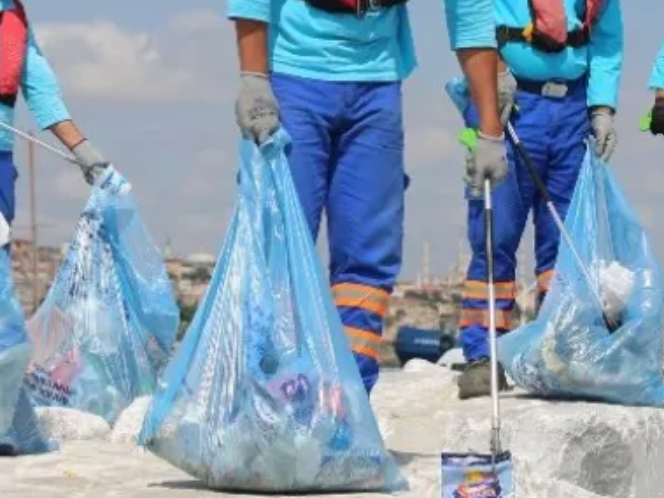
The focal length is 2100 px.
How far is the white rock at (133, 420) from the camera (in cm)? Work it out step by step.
Edge pixels: (142, 395), (125, 443)
Real size ≈ 15.2 cm
Apparent size = sqrt((142 - 125)^2 + (443 - 395)^2) = 51 px
Distance from the camera = focal length * real size / apparent size = 2100 * 15.2 / 51 = 625.9 cm
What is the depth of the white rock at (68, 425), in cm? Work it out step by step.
Edge pixels: (42, 424), (110, 424)
Real size ≈ 20.6 cm
Apparent size = 110 - 42 = 68 px
Distance from the camera = focal length * real size / apparent size = 2100 * 20.6 / 68 = 636.2 cm
